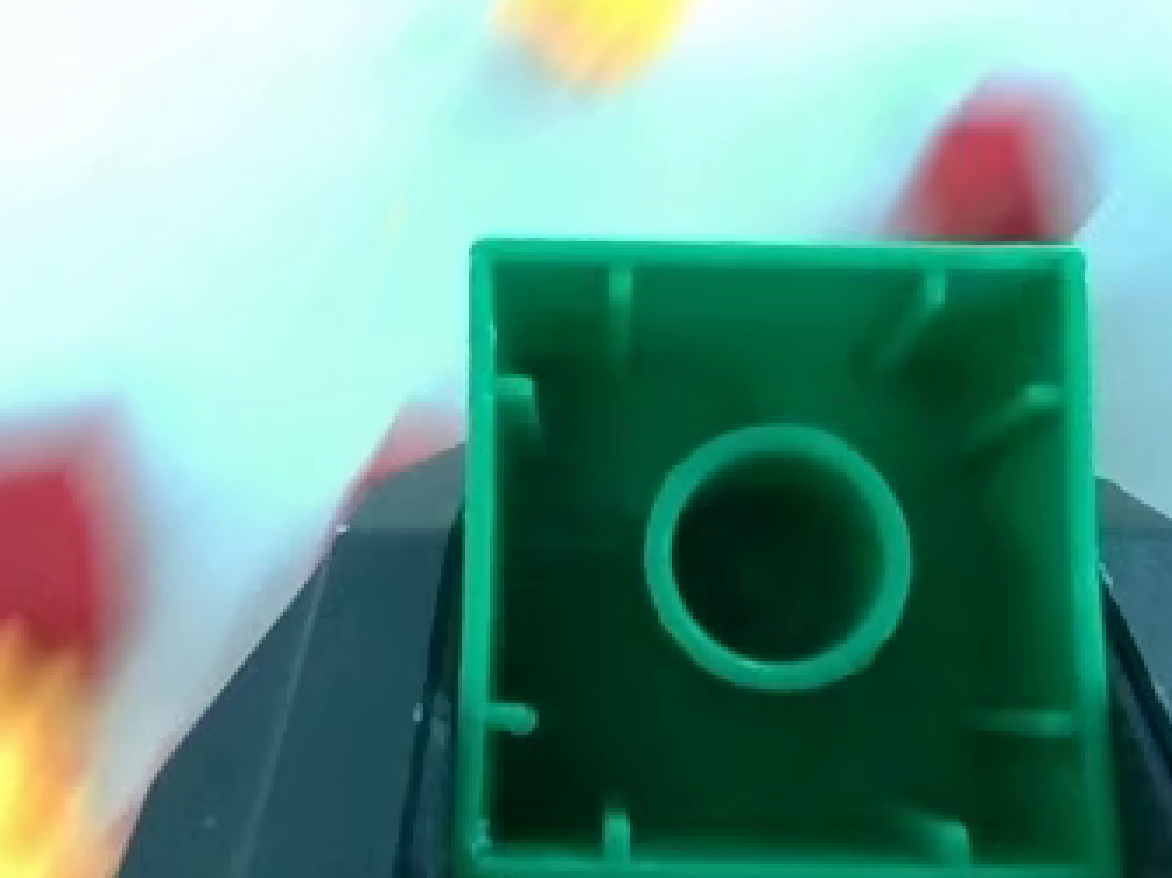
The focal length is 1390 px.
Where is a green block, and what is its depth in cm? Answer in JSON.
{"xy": [806, 554], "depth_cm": 8.0}
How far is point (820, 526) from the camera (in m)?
0.078
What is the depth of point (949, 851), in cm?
6.7
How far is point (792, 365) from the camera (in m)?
0.079
